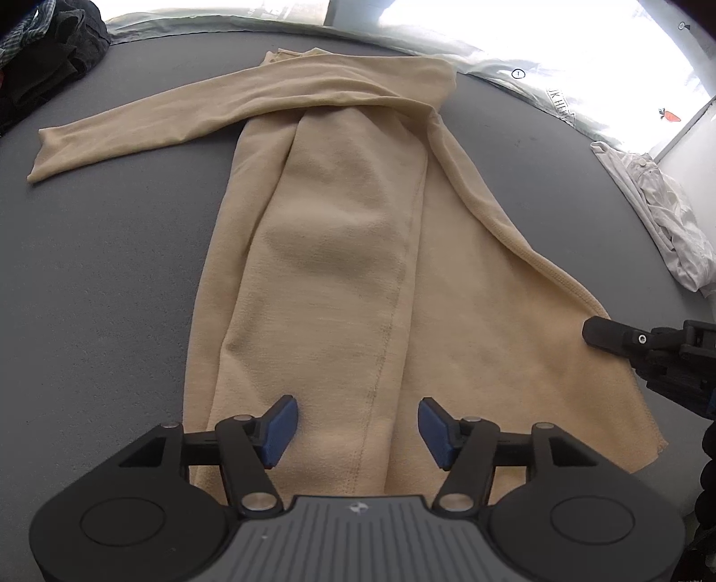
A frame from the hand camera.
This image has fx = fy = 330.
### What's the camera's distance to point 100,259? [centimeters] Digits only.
16.9

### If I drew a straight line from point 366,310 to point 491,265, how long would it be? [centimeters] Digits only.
11.7

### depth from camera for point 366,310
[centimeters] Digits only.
18.6

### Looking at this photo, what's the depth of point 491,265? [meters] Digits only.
0.238

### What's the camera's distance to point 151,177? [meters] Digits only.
0.204

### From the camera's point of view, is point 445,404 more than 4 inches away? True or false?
true

